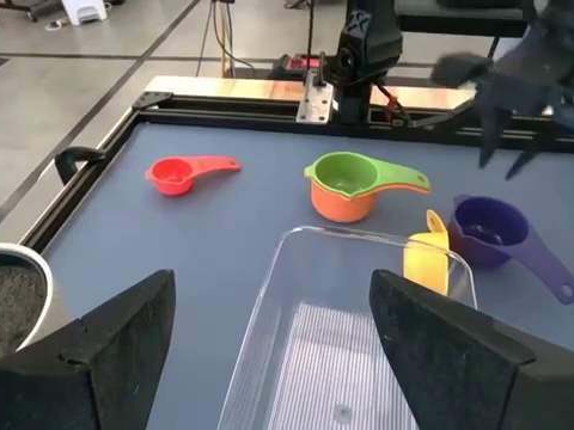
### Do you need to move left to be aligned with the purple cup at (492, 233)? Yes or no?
No.

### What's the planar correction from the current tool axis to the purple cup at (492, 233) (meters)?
Right: 0.273 m / down: 0.107 m.

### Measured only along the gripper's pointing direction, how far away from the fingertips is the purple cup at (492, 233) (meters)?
Approx. 0.305 m.

